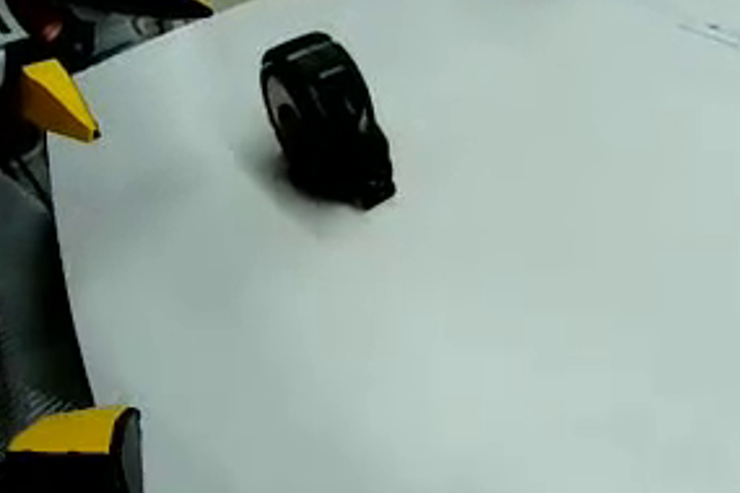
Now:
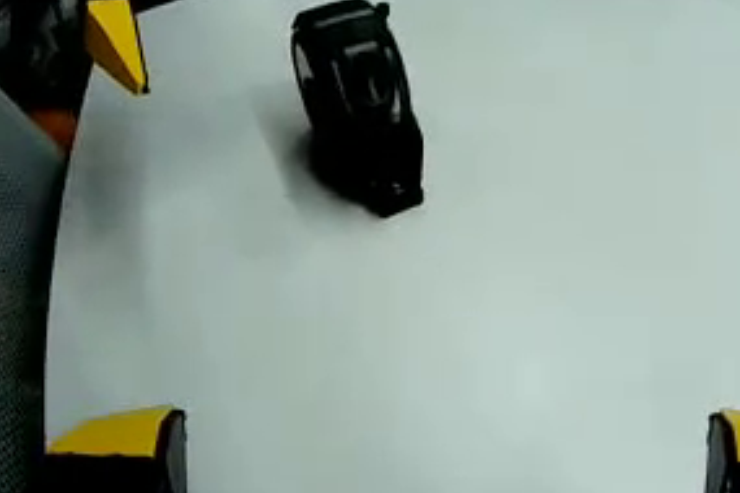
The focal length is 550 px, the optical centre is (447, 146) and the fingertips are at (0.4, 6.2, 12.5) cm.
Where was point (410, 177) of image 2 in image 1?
[385, 174]
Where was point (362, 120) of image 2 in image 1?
[338, 133]
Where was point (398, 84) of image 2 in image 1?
[364, 99]
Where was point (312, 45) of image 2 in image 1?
[288, 75]
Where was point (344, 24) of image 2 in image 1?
[313, 54]
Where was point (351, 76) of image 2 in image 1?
[328, 96]
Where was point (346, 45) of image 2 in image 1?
[320, 71]
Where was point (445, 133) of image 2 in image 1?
[404, 136]
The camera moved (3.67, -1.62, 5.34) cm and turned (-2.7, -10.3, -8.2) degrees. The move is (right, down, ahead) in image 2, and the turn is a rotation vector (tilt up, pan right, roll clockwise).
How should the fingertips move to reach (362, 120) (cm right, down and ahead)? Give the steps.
Same point in image 1: (338, 133)
Lens distortion: small
Corrected for the turn = (338, 133) rotated by (2.7, 10.3, 8.2) degrees = (443, 99)
Disparity in x = 443 - 362 = 81 px
Pixels from centre = 443 - 447 = -4 px
Depth = (focal length · move right - pixels from centre · move ahead) / disparity = (550 · 3.67 - (-4) · 5.34) / 81 = (2018.5 - (-21.36)) / 81 = 2039.86 / 81 = 25.2 cm
Right of the camera = (x - centre x) · depth / focal length = (362 - 447) · 25.2 / 550 = -3.9 cm
Down from the camera = (y - centre y) · depth / focal length = (120 - 146) · 25.2 / 550 = -1.2 cm
From the fingertips = (right, down, depth) - fingertips = (-3.9, -1.2, 25.2) - (0.4, 6.2, 12.5) = (-4.3, -7.4, 12.7) cm
Would the fingertips close on that exact spot? no
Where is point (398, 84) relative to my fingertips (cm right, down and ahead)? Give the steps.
Same point in image 1: (364, 99)
Lens distortion: small
Corrected for the turn = (364, 99) rotated by (2.7, 10.3, 8.2) degrees = (472, 69)
Disparity in x = 472 - 398 = 74 px
Pixels from centre = 472 - 447 = 25 px
Depth = (focal length · move right - pixels from centre · move ahead) / disparity = (550 · 3.67 - 25 · 5.34) / 74 = (2018.5 - 133.5) / 74 = 1885 / 74 = 25.5 cm
Right of the camera = (x - centre x) · depth / focal length = (398 - 447) · 25.5 / 550 = -2.3 cm
Down from the camera = (y - centre y) · depth / focal length = (84 - 146) · 25.5 / 550 = -2.9 cm
From the fingertips = (right, down, depth) - fingertips = (-2.3, -2.9, 25.5) - (0.4, 6.2, 12.5) = (-2.7, -9.1, 13.0) cm
Would the fingertips close on that exact spot? no
